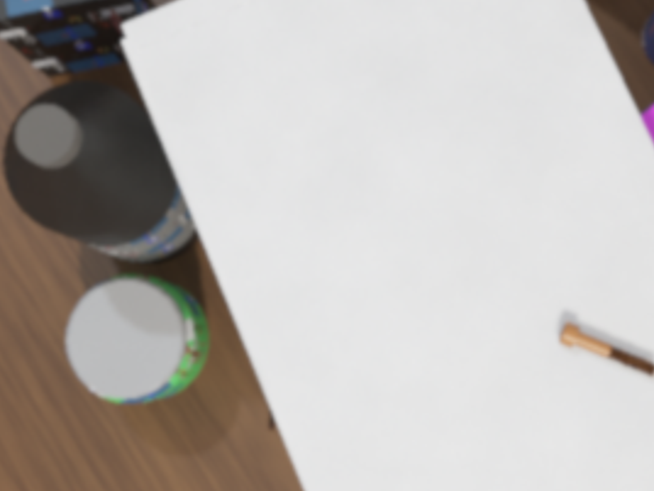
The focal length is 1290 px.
d(the bottle at (98, 174), the point at (86, 362))	20 centimeters.
camera range to the bottle at (98, 174)	68 centimeters.
the point at (274, 201) vs the point at (18, 106) farther	The point at (18, 106).
distance from camera to the point at (594, 50)	69 centimeters.
measured depth of the point at (523, 247)	69 centimeters.
camera range gap the point at (86, 362) over the point at (150, 45)	14 centimeters.
the point at (523, 247) to the point at (150, 45) dist	23 centimeters.
the point at (74, 164) depth (from camera)	67 centimeters.
